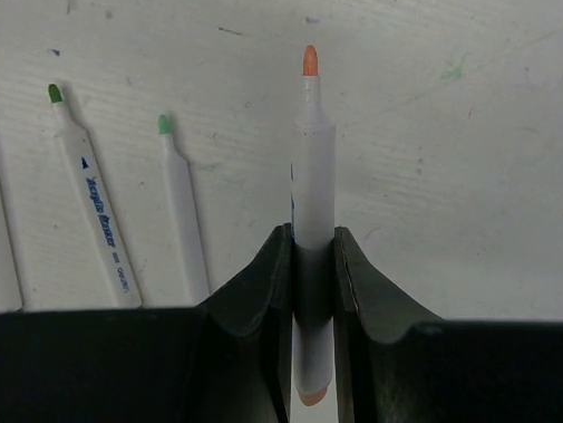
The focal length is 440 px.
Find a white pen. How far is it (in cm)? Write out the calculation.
Location: (74, 141)
Edges: (79, 200), (105, 191)
Apparent size = sqrt((105 - 79)**2 + (200 - 191)**2) = 28 px
Physical size ~ 1.2 cm
Depth = focal length * physical size / apparent size = 440 * 1.2 / 28 = 18.9 cm
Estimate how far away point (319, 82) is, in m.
0.170
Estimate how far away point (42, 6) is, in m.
0.170
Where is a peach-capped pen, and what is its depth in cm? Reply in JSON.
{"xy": [311, 55], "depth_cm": 16.7}
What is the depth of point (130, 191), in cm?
19.3
